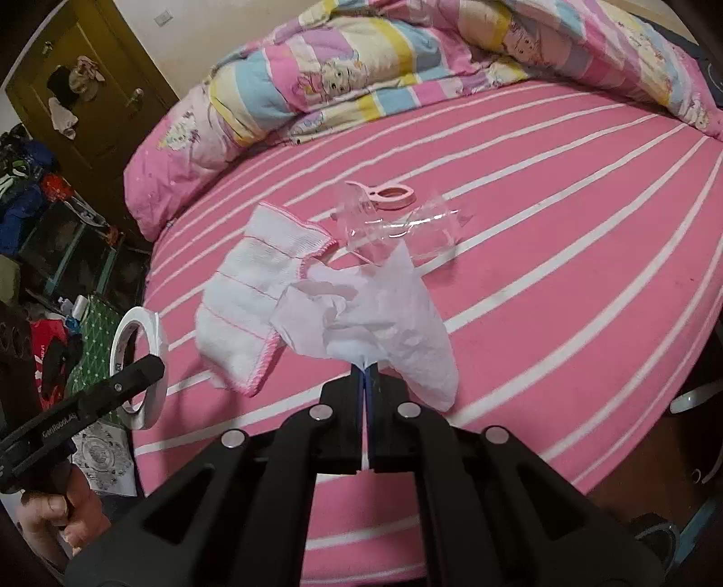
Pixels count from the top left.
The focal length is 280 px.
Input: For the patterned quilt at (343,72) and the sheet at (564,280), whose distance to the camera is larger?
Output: the patterned quilt
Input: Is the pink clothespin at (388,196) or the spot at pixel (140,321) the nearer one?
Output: the spot at pixel (140,321)
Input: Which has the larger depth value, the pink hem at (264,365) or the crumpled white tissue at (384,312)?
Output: the pink hem
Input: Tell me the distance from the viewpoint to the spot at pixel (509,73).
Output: 38.7 centimetres
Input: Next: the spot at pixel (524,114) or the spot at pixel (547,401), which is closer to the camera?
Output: the spot at pixel (547,401)
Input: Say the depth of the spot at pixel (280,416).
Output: 21.2 centimetres
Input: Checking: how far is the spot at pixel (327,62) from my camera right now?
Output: 39.0 centimetres
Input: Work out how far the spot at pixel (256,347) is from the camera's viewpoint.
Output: 24.3 centimetres
